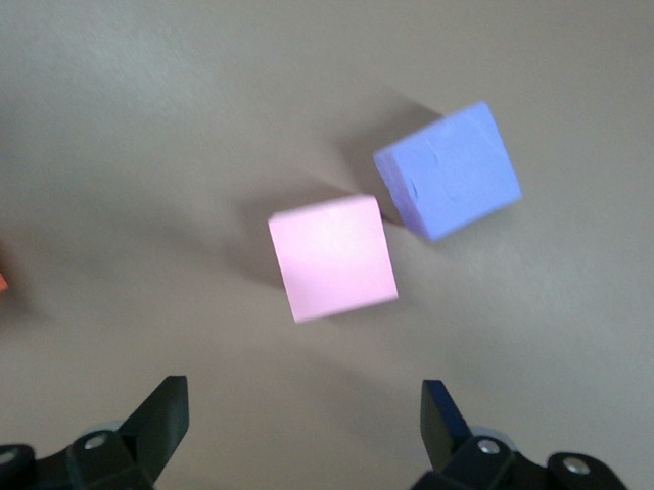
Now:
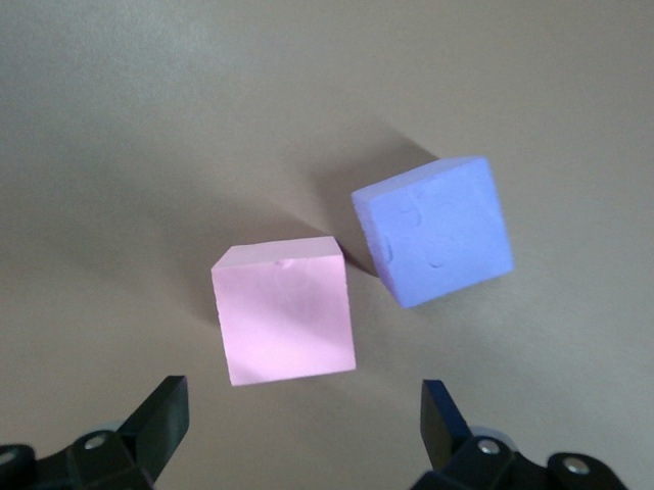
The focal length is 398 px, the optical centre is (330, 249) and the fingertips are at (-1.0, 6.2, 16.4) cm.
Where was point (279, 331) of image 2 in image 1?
[330, 269]
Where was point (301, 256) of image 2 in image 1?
[342, 204]
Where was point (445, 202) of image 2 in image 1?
[456, 143]
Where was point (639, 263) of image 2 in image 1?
[635, 188]
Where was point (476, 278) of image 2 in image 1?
[490, 206]
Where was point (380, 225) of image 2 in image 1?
[404, 169]
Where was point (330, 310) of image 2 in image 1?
[371, 247]
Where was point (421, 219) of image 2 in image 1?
[438, 161]
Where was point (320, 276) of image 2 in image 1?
[360, 219]
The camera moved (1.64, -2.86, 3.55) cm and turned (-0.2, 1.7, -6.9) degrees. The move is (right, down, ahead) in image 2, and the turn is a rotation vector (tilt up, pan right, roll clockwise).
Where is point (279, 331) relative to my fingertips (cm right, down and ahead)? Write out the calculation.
Match in image 1: (330, 269)
Lens distortion: small
Corrected for the turn = (330, 269) rotated by (0.2, -1.7, 6.9) degrees = (316, 267)
Shift in y = 267 - 331 = -64 px
Pixels from centre = 267 - 249 = 18 px
Depth = (focal length * move down - pixels from centre * move ahead) / shift = (398 * (-2.86) - 18 * 3.55) / (-64) = (-1138.28 - 63.9) / (-64) = -1202.18 / (-64) = 18.8 cm
Right of the camera = (x - centre x) * depth / focal length = (279 - 330) * 18.8 / 398 = -2.4 cm
Down from the camera = (y - centre y) * depth / focal length = (331 - 249) * 18.8 / 398 = 3.9 cm
From the fingertips = (right, down, depth) - fingertips = (-2.4, 3.9, 18.8) - (-1.0, 6.2, 16.4) = (-1.4, -2.3, 2.4) cm
If I closed now, would that point be between the fingertips? no
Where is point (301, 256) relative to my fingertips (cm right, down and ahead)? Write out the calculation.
Match in image 1: (342, 204)
Lens distortion: small
Corrected for the turn = (342, 204) rotated by (0.2, -1.7, 6.9) degrees = (336, 204)
Shift in y = 204 - 256 = -52 px
Pixels from centre = 204 - 249 = -45 px
Depth = (focal length * move down - pixels from centre * move ahead) / shift = (398 * (-2.86) - (-45) * 3.55) / (-52) = (-1138.28 - (-159.75)) / (-52) = -978.53 / (-52) = 18.8 cm
Right of the camera = (x - centre x) * depth / focal length = (301 - 330) * 18.8 / 398 = -1.4 cm
Down from the camera = (y - centre y) * depth / focal length = (256 - 249) * 18.8 / 398 = 0.3 cm
From the fingertips = (right, down, depth) - fingertips = (-1.4, 0.3, 18.8) - (-1.0, 6.2, 16.4) = (-0.4, -5.9, 2.4) cm
If I closed now, would that point be between the fingertips? no
